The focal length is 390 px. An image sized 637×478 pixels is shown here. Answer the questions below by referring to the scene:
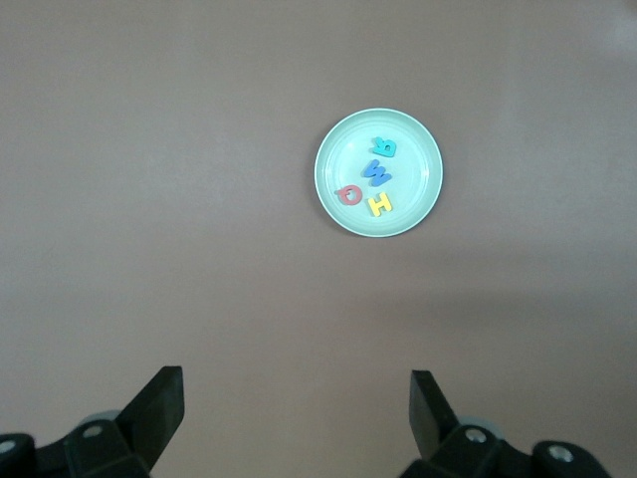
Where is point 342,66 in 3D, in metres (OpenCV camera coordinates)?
(0.034, -0.282, 0.613)

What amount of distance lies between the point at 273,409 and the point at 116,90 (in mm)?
599

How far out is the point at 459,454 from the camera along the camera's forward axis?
0.097 metres

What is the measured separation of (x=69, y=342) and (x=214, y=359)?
0.259 meters

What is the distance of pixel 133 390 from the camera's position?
2.215 feet

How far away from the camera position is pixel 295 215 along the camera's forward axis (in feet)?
2.092

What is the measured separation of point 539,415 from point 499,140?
47.0 cm

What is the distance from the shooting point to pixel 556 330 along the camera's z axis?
25.27 inches

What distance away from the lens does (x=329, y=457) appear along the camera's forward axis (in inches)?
26.57

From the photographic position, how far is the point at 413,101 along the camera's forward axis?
2.016 ft

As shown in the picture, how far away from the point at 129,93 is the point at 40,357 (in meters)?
0.485

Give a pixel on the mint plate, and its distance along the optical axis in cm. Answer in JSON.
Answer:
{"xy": [412, 148], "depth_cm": 61.5}

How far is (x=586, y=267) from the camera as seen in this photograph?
631 millimetres

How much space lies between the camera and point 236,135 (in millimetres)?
629

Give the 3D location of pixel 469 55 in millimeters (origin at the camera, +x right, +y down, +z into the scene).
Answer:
(233, -297, 605)
